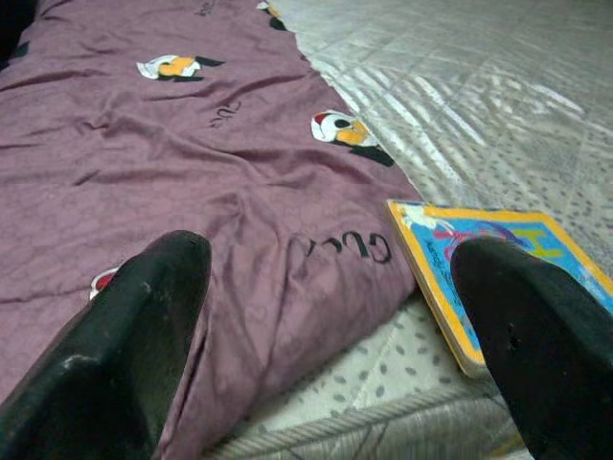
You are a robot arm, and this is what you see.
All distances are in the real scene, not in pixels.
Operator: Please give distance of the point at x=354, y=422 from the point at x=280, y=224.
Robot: 15 centimetres.
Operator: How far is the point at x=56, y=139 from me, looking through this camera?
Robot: 46 centimetres.
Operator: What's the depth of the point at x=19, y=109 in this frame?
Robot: 51 centimetres.
